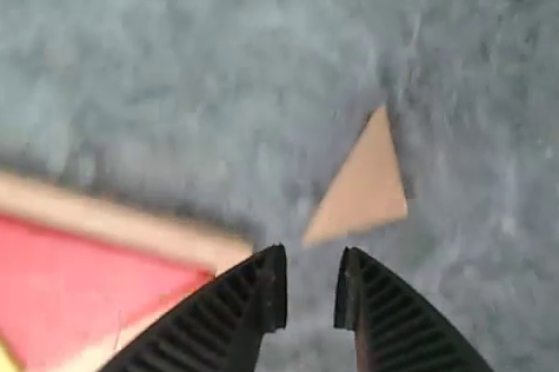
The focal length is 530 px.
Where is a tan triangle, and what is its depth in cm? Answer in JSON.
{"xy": [363, 186], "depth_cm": 16.7}
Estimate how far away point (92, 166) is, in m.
0.174
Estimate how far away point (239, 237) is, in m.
0.175
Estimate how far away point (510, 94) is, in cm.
16.7
